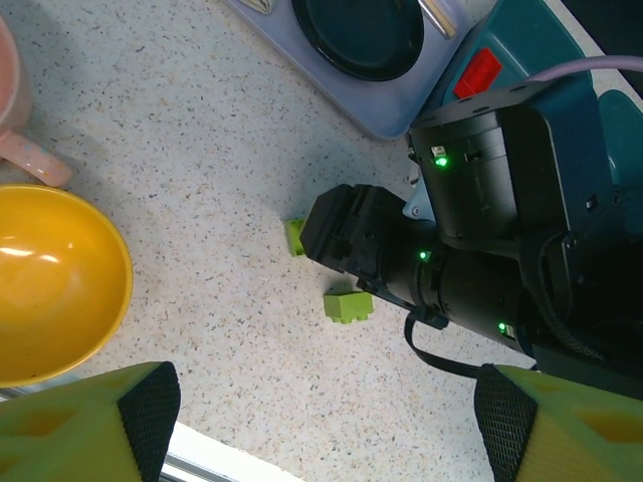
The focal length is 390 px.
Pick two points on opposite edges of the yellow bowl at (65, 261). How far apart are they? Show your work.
Physical size ≈ 10.2 cm
Opposite edges: (66, 193), (66, 370)
Size in the image = 370 − 193 = 177 px
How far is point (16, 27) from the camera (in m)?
0.276
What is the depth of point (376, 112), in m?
0.396
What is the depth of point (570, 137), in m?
0.139
